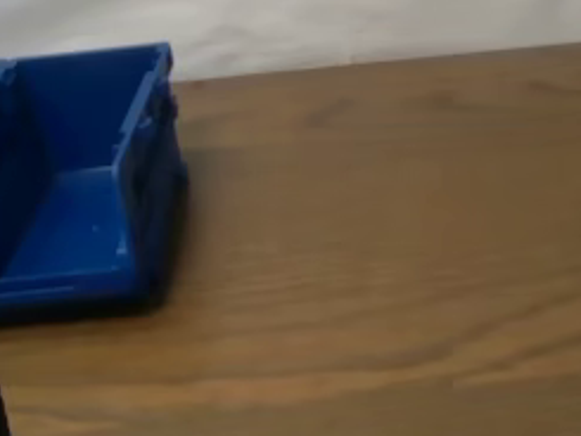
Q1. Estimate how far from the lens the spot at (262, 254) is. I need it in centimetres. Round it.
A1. 42 centimetres.

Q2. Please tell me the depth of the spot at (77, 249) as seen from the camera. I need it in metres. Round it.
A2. 0.44 metres.

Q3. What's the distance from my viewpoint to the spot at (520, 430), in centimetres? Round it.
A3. 30 centimetres.

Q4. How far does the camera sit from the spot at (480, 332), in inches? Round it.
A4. 14 inches.

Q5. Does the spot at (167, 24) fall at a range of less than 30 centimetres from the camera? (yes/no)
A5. No.

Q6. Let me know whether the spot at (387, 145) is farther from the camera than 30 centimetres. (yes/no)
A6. Yes.

